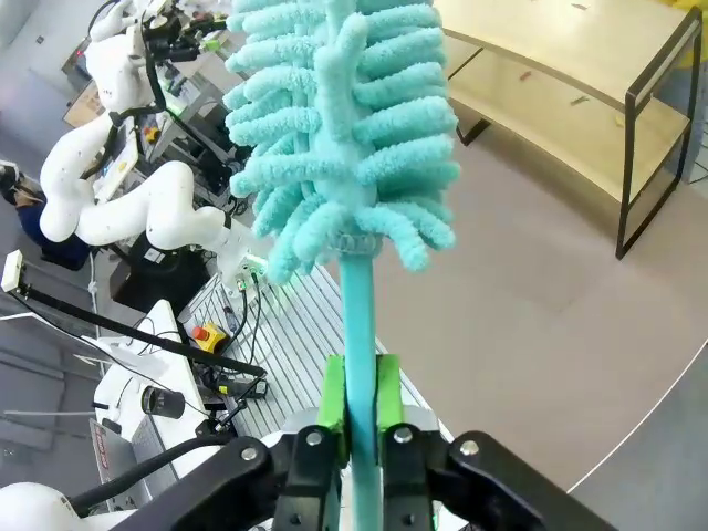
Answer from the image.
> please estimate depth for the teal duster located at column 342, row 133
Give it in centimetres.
9.9cm
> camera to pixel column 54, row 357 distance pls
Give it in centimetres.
312.5cm
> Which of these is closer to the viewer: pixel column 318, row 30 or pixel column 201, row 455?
pixel column 318, row 30
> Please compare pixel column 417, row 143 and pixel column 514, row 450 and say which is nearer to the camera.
pixel column 417, row 143
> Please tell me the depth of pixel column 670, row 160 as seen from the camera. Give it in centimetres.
52.3cm
